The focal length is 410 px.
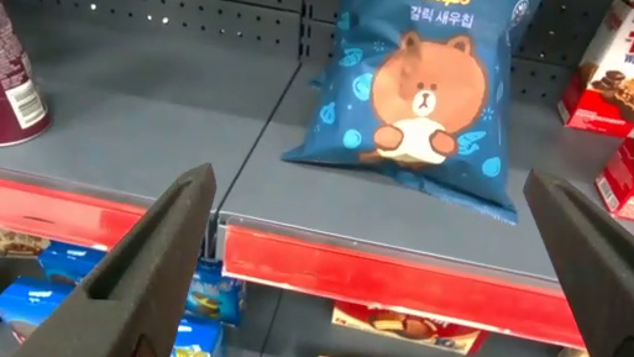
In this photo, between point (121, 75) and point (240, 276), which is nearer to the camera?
point (240, 276)

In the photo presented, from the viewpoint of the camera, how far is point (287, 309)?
715 millimetres

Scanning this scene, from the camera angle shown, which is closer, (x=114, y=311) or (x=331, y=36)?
(x=114, y=311)

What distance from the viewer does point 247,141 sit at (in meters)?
0.391

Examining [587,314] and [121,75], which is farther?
[121,75]

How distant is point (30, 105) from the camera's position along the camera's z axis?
354mm

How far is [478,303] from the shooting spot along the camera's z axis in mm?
293

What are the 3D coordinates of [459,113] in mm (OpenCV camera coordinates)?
(106, -49, 296)

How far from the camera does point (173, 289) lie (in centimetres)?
9.3

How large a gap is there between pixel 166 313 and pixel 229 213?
233mm

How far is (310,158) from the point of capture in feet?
1.152

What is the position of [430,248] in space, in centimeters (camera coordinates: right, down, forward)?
(8.8, 5.5, 30.5)

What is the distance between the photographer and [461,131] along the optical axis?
29.9 centimetres

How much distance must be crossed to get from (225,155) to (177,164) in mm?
42

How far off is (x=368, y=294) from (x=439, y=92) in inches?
6.40

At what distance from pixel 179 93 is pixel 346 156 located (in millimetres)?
218

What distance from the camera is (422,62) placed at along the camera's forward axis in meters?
0.296

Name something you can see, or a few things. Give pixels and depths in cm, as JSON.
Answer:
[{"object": "blue shrimp chip bag", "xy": [426, 80], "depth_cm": 29.9}]
